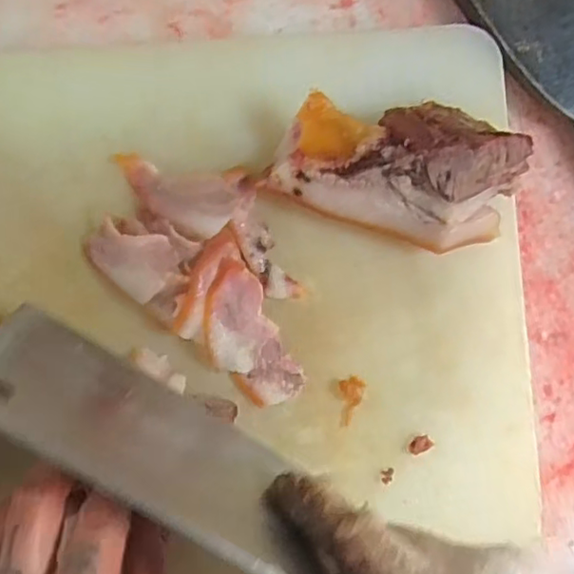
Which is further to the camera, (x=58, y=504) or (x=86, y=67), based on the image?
(x=86, y=67)

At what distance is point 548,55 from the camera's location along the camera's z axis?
0.365 meters

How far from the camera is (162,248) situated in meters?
0.308

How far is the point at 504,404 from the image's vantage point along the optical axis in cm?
36.7

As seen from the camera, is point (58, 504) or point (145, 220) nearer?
point (58, 504)

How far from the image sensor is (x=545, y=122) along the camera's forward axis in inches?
15.17

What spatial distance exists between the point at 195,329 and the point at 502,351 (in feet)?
0.601

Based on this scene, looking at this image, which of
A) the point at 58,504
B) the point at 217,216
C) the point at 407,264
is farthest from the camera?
the point at 407,264

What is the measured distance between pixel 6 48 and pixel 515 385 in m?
0.346

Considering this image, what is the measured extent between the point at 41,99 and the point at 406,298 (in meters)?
0.226

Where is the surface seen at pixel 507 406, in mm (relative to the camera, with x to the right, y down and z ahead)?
(133, 72, 367)

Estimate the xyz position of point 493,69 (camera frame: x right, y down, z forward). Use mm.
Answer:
(121, -127, 357)

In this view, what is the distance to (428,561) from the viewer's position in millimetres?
237

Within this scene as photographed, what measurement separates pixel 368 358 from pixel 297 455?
68 millimetres

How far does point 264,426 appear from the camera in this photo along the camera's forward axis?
34.6 centimetres

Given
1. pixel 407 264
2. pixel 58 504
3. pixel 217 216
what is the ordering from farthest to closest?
pixel 407 264
pixel 217 216
pixel 58 504

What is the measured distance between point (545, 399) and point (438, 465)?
0.294 ft

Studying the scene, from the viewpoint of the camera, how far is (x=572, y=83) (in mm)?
369

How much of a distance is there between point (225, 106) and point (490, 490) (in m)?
0.273

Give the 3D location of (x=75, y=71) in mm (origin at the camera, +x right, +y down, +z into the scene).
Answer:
(-114, -116, 328)

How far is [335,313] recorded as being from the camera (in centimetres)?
35.1

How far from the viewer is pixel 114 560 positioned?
0.845 feet

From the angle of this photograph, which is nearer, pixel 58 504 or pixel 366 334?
pixel 58 504
